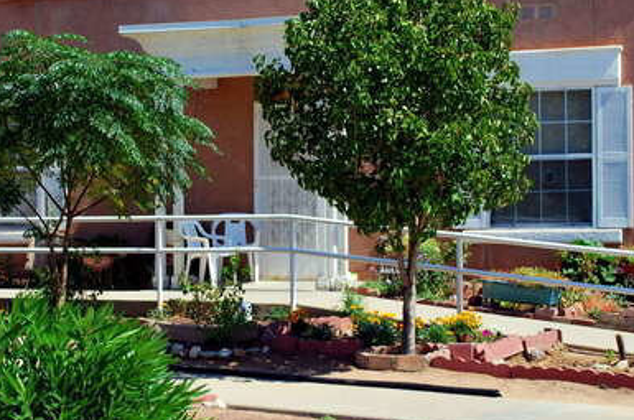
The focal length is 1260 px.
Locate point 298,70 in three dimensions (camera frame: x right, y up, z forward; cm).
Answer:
(-17, 131, 1181)

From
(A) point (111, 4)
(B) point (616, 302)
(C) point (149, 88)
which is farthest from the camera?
(A) point (111, 4)

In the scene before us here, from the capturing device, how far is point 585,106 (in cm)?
1674

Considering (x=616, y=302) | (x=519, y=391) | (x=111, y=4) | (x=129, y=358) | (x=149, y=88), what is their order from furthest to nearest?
(x=111, y=4) > (x=616, y=302) > (x=149, y=88) > (x=519, y=391) > (x=129, y=358)

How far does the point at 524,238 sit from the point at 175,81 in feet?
19.4

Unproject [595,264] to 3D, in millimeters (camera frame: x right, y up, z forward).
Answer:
(3486, -680, 15823)

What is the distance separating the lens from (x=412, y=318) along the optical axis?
11.8 meters

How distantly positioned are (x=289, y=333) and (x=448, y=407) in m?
3.40

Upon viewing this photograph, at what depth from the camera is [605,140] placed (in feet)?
54.1

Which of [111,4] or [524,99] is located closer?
[524,99]

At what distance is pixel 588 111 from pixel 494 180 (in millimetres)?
5491

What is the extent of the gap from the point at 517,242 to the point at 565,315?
131cm

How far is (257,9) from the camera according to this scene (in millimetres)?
17856

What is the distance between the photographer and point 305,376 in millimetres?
11342

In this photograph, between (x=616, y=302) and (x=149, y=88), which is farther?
(x=616, y=302)

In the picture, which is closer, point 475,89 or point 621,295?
point 475,89

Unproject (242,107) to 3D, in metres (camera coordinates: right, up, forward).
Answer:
(-1.05, 1.45, 17.91)

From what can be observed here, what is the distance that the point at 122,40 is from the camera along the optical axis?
18481 mm

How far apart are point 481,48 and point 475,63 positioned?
483 millimetres

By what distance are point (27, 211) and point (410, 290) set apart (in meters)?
8.49

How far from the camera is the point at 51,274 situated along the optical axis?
43.7ft

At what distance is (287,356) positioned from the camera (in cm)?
1252

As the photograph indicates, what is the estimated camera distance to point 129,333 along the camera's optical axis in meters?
6.05
